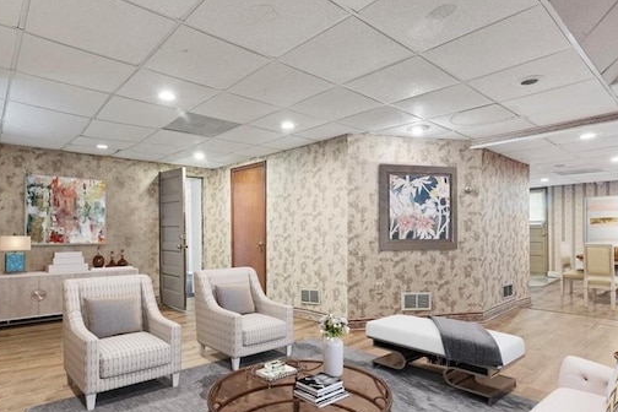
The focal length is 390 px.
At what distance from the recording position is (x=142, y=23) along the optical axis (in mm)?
2379

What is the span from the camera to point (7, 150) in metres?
5.34

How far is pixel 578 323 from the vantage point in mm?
5705

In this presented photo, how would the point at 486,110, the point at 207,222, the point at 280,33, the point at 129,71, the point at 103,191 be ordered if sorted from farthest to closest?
the point at 207,222
the point at 103,191
the point at 486,110
the point at 129,71
the point at 280,33

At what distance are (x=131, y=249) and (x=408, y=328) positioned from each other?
5.05 metres

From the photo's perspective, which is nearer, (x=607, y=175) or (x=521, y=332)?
(x=521, y=332)

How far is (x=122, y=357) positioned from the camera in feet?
8.86

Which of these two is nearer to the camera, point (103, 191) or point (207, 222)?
point (103, 191)

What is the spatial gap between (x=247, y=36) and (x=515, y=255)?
6.10m

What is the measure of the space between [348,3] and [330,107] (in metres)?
1.78

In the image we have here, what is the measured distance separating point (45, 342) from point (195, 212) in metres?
5.06

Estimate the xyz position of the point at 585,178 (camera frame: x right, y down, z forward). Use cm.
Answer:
(639, -61, 962)

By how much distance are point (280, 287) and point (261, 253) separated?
70 cm

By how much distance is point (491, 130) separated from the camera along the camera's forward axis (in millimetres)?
5247

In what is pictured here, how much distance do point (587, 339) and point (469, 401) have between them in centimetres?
289

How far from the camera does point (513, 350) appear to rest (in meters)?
3.09

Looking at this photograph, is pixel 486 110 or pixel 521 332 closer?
pixel 486 110

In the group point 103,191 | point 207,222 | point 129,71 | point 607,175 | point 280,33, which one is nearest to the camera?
point 280,33

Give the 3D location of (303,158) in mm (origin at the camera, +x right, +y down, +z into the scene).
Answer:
(-97, -698, 5828)

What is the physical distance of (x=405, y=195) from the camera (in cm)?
552

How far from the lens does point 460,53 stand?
9.74 feet

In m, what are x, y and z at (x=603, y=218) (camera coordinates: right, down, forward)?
(7.23, 0.35, 10.19)

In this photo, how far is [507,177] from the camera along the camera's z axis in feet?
21.9
